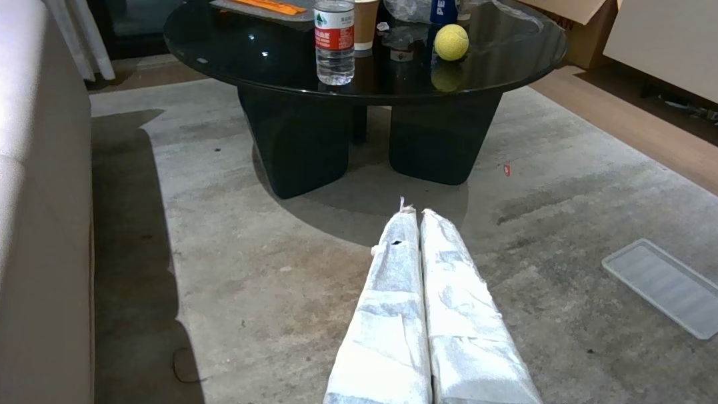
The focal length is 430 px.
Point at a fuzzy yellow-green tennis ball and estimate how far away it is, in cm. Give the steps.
Pixel: (451, 37)
Edge pixels: (451, 25), (451, 61)
Apparent size = 61 - 25 = 36 px
Actual size ≈ 6.6 cm
Depth = focal length × actual size / apparent size = 430 × 6.6 / 36 = 78.8 cm
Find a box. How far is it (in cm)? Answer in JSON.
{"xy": [591, 29], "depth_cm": 195.2}
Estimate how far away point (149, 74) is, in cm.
181.6
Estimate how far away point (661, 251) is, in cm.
110.7
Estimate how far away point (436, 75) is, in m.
0.806
